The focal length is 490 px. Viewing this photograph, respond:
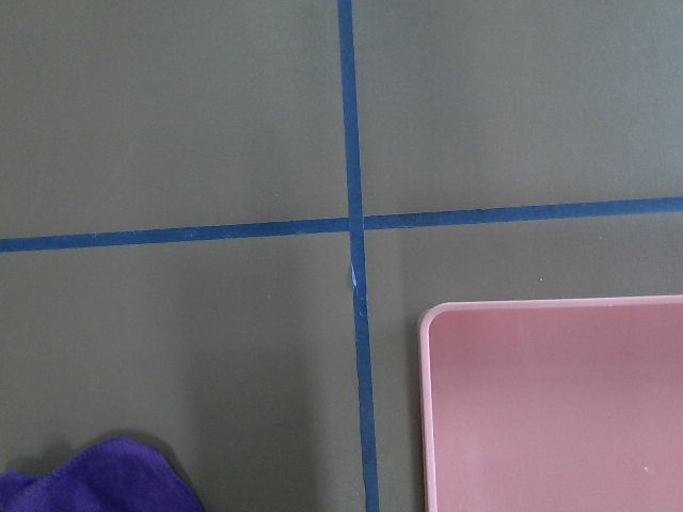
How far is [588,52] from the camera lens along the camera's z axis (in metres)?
0.353

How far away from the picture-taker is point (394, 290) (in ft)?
1.158

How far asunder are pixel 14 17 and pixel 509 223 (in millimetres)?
401

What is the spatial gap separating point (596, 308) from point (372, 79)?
227mm

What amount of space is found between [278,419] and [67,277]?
0.186 metres

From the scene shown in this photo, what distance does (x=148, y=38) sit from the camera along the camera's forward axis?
367mm

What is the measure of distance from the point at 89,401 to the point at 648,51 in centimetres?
47.6

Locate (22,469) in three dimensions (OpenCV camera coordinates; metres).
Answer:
(-0.235, 0.159, 0.361)

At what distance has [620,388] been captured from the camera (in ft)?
1.119

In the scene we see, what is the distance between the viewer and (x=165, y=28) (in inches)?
14.46

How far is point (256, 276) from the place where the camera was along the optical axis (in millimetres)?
357

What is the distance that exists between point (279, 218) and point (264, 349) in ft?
0.313

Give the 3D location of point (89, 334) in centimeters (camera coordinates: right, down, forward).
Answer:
(-18.6, 5.9, 36.1)

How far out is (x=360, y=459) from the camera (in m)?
0.349

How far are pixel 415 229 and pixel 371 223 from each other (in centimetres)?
3.2

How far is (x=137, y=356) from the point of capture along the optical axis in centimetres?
35.9

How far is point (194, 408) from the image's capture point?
1.168 feet

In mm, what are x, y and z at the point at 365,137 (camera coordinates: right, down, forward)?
(16, -85, 358)
